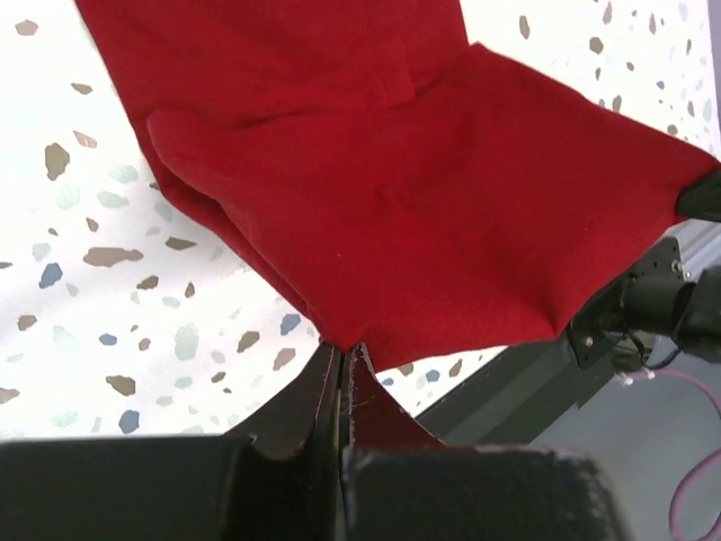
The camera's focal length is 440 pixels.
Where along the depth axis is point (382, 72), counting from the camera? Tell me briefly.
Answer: Looks like 31.7 cm.
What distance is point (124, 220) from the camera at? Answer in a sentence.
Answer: The camera is 26.5 cm from point (124, 220).
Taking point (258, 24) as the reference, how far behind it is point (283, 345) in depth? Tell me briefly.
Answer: Looks like 4.8 cm.
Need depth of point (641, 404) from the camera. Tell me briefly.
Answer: Maybe 55.1 cm.
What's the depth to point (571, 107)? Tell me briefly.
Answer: Looks like 26.7 cm.
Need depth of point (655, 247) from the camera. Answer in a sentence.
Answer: I'd say 50.7 cm.
